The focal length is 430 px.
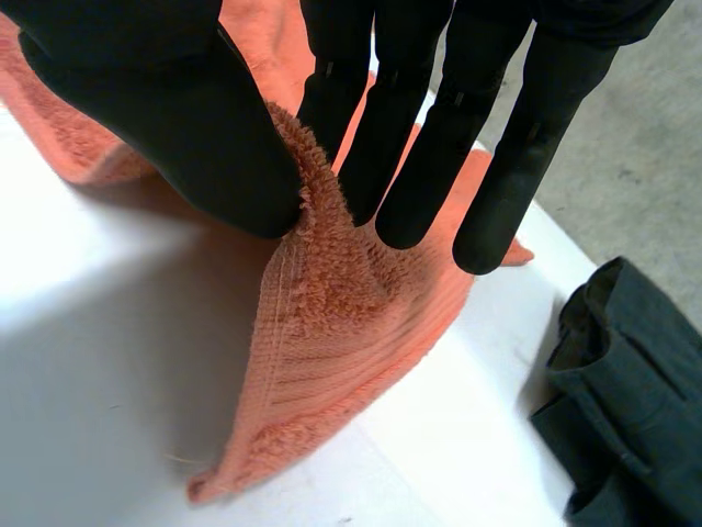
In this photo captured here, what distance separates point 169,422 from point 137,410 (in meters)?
0.011

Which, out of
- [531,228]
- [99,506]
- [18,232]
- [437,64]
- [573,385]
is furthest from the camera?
[437,64]

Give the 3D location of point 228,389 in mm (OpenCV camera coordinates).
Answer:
(-43, 47, 158)

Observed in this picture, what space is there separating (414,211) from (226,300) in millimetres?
91

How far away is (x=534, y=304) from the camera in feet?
1.242

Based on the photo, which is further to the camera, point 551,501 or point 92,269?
point 551,501

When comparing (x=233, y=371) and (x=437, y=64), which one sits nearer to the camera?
(x=233, y=371)

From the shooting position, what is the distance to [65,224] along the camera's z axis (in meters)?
0.159

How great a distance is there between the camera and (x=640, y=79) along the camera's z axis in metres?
0.529

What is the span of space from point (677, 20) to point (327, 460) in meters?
0.620

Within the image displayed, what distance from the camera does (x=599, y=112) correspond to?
56.0 cm

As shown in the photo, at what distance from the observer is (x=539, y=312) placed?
14.70 inches

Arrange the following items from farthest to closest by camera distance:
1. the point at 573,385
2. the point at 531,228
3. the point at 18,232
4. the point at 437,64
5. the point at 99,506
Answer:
1. the point at 437,64
2. the point at 531,228
3. the point at 573,385
4. the point at 18,232
5. the point at 99,506

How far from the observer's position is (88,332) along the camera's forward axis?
14.1 centimetres

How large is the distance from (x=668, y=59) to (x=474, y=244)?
1.877 ft

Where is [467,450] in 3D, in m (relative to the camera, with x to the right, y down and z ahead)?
(0.060, 0.095, 0.215)

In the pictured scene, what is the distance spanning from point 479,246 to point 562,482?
0.660 ft

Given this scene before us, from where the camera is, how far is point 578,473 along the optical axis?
24.9 centimetres

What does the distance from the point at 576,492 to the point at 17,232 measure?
29.9cm

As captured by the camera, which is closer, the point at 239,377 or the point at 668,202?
the point at 239,377

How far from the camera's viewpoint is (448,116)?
128mm

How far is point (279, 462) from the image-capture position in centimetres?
14.8

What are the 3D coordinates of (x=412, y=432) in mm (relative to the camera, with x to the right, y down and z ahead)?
(31, 80, 201)
